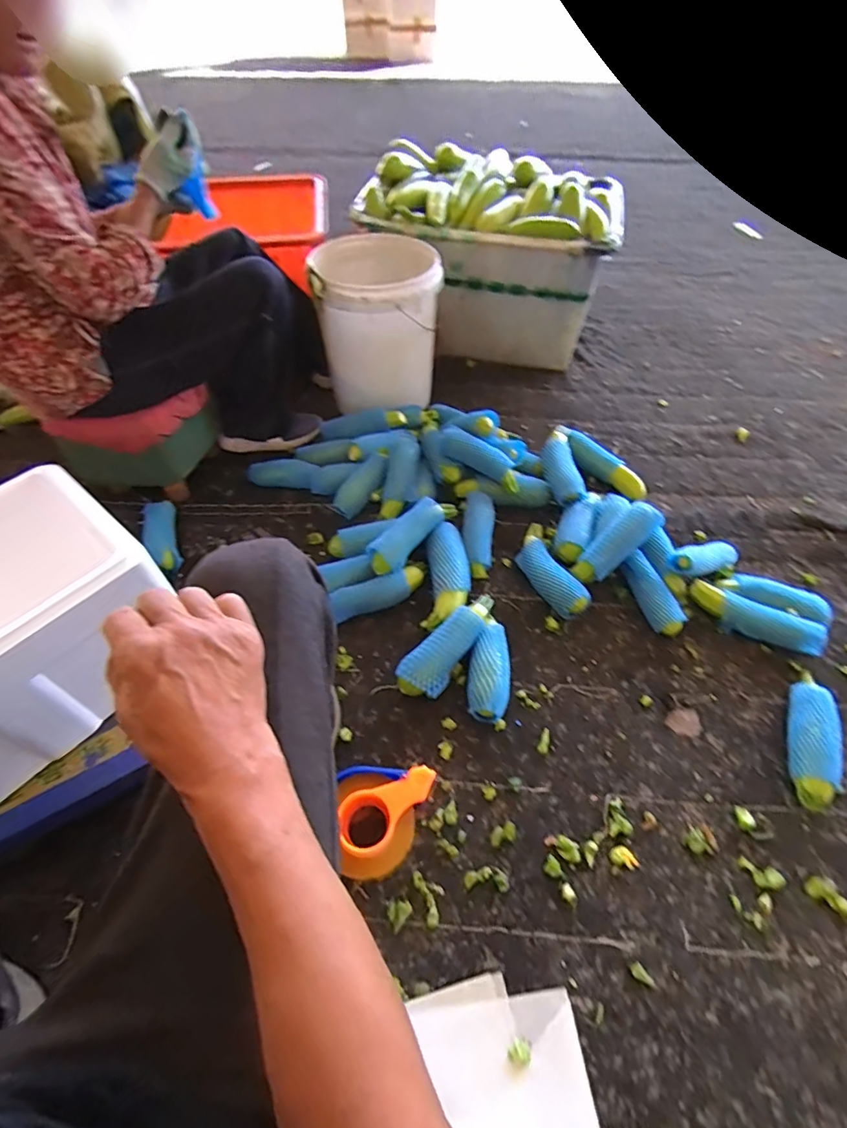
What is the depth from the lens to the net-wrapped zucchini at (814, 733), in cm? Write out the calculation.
Edges: (805, 671), (815, 812)
Physical span across the view ≈ 23.7 cm
Span in the image = √((815 - 805)² + (812 - 671)²) = 141 px
Focal length ≈ 500 px
Depth = focal length × physical span / span in the image = 500 × 23.7 / 141 = 84.0 cm
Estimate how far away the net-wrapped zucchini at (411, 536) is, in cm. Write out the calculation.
Edges: (373, 571), (440, 504)
Physical span across the view ≈ 20.5 cm
Span in the image = √((440 - 373)² + (571 - 504)²) = 95 px
Depth = focal length × physical span / span in the image = 500 × 20.5 / 95 = 107.9 cm
